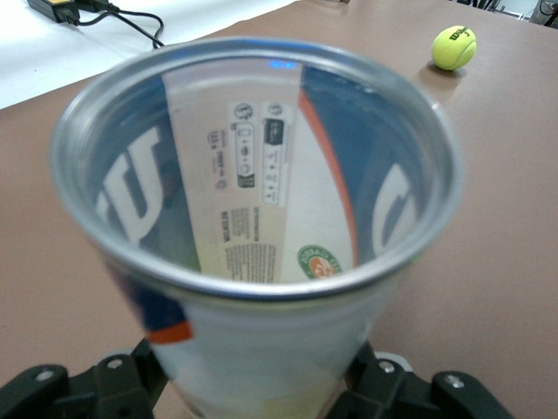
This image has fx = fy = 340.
Q1. For a 0.17 metres opening, is the ball narrow enough?
1) No
2) Yes
A1. 2

Q2. Camera distance of the ball?
1) 0.343 metres
2) 0.211 metres
3) 0.556 metres
4) 0.904 metres
A2. 3

Q3. How much distance separates the camera from the can?
1) 0.078 metres
2) 0.156 metres
A3. 2

